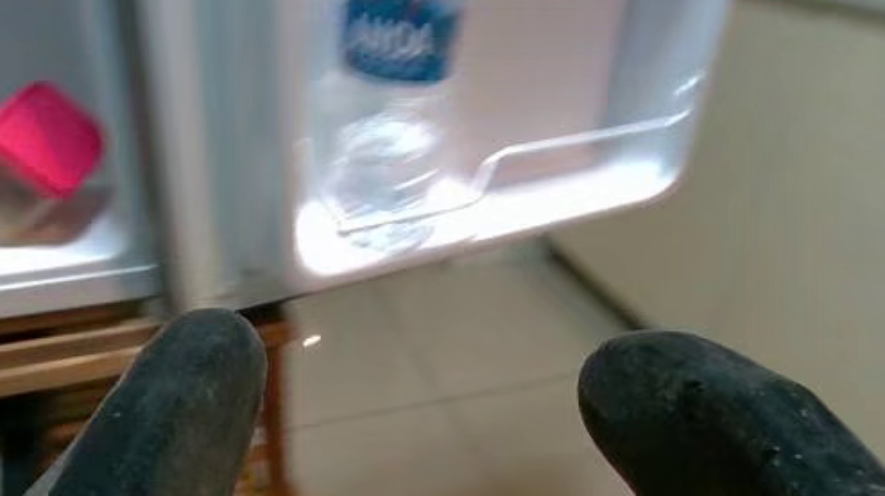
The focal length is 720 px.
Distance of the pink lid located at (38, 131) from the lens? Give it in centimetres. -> 42.7 cm
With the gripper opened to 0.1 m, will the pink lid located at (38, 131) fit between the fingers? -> yes
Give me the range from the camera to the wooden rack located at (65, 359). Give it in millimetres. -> 420 mm
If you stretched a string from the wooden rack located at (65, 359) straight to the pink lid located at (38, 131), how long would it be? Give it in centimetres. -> 13.6 cm
